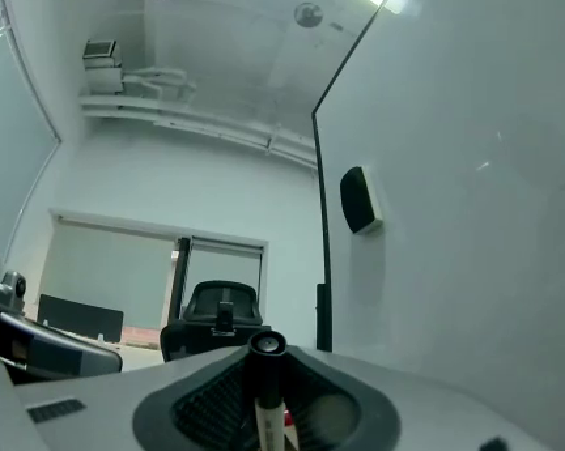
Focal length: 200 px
What's the length of the vector from the surface at [209, 111] to the surface at [186, 106], in inches? I'd say 9.5 inches.
Where in the image can you see the slim whiteboard marker? Write null for anything that's not in the picture. [270, 422]
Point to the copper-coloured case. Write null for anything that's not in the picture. null
The surface at [347, 256] is how far from the camera, in inches? I'd say 14.1 inches.
